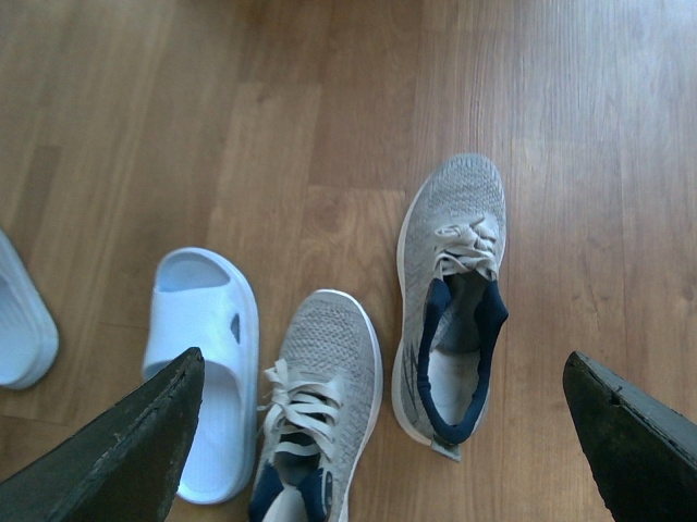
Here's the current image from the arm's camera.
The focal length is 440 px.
Assess if pixel column 1, row 218 is at a larger distance from the camera than pixel column 474, row 369. Yes
Assess if pixel column 9, row 362 is at a larger distance from the camera than pixel column 528, row 477. Yes
Assess if pixel column 607, row 211 is at a larger distance from the camera than pixel column 435, row 241. Yes
Along the viewing direction, how far away is pixel column 125, row 116? (in inches) Digits only. 20.7
